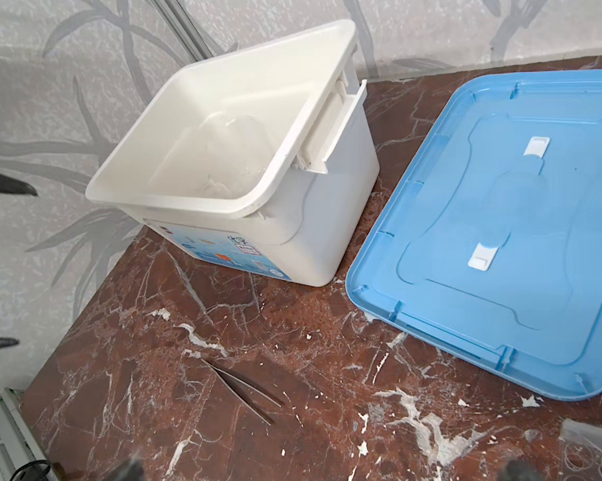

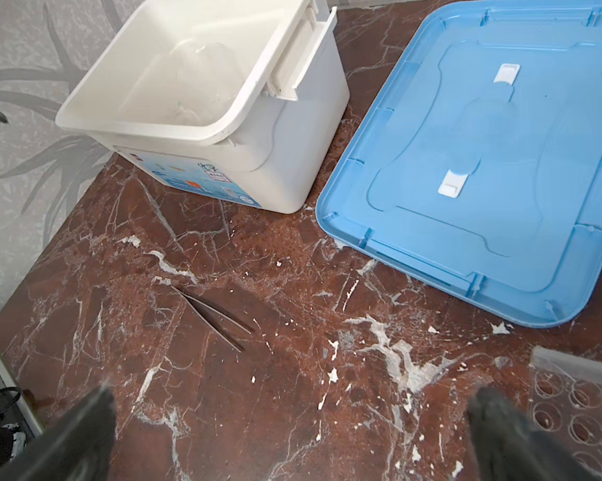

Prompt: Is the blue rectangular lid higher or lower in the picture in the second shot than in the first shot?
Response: higher

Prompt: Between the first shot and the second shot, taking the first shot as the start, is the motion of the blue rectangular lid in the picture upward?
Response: yes

